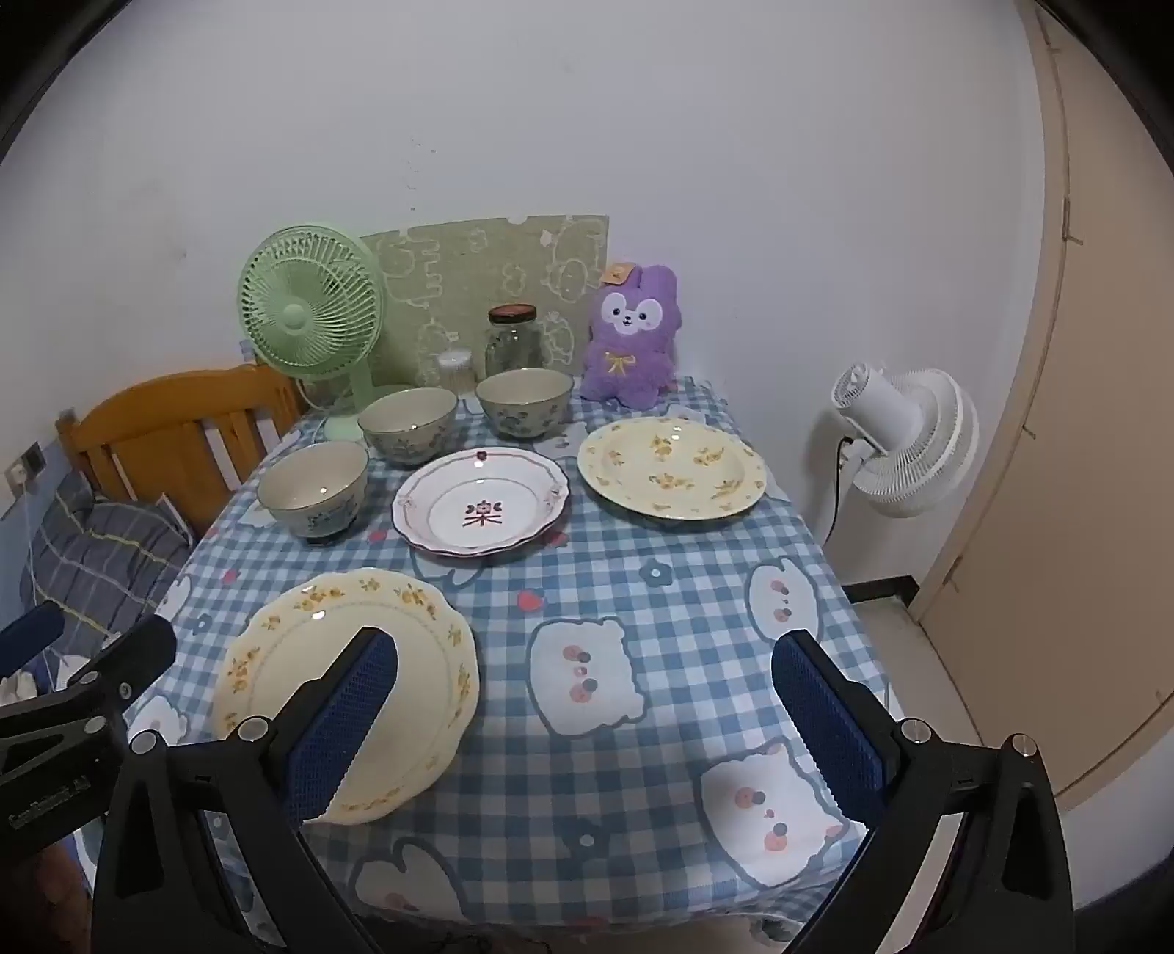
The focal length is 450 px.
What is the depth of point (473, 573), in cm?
39.2
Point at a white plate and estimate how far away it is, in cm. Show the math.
Position in the image: (478, 501)
Edge pixels: (393, 517), (567, 486)
Span in pixels = √((567 - 393)² + (517 - 486)²) = 177 px
Real span ≈ 17.5 cm
Depth = focal length · real span / span in pixels = 450 · 17.5 / 177 = 44.5 cm
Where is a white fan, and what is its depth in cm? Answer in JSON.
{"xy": [915, 422], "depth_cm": 60.8}
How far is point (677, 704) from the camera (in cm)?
29.1
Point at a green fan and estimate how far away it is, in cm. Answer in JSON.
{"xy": [312, 293], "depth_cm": 42.0}
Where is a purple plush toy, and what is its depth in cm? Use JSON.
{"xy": [637, 316], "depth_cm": 60.9}
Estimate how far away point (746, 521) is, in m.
0.447
